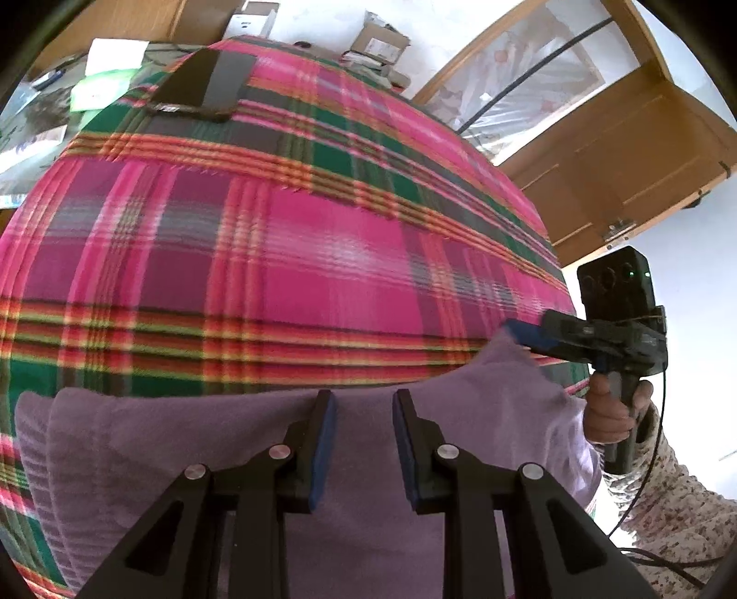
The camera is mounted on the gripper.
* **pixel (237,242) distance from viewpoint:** 14.1 centimetres
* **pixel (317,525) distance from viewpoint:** 10.0 centimetres
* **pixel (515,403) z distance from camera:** 19.6 centimetres
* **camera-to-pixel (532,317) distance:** 31.5 centimetres
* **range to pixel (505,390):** 19.4 centimetres
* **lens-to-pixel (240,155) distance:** 16.0 centimetres
